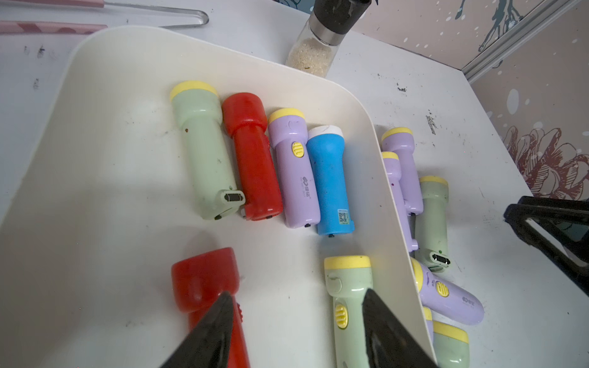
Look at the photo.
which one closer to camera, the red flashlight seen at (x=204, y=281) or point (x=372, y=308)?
point (x=372, y=308)
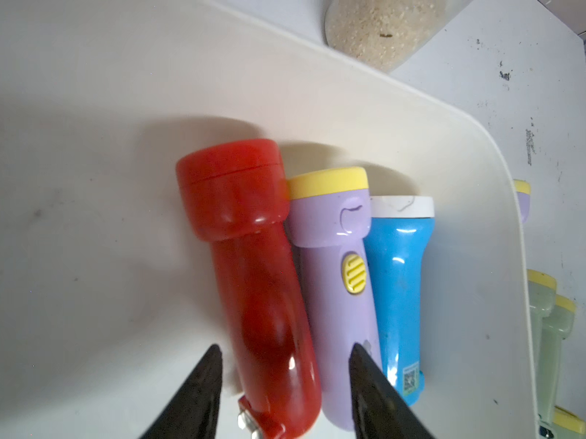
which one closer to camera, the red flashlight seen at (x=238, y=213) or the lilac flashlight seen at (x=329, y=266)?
the red flashlight
